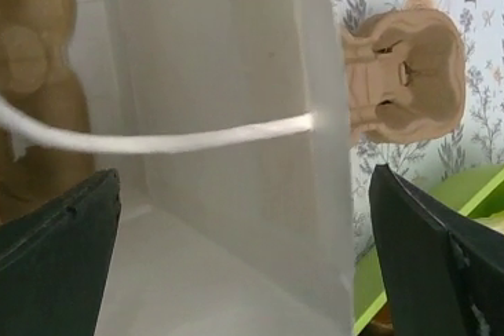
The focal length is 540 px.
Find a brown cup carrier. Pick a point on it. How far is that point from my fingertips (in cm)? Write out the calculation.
Where the fingertips would meet: pixel (244, 183), depth ~ 14.9 cm
Brown cup carrier: pixel (404, 55), depth ~ 47.4 cm
Ahead = object depth - fingertip depth = 47.4 - 14.9 = 32.5 cm
Right of the fingertips ~ 13.7 cm
Down from the fingertips ~ -7.0 cm
Straight-line distance = sqrt(ahead**2 + right**2 + down**2) = sqrt(32.5**2 + 13.7**2 + (-7.0)**2) = 36.0 cm
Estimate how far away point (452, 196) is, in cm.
47.1
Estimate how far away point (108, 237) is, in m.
0.137
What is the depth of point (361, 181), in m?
0.491
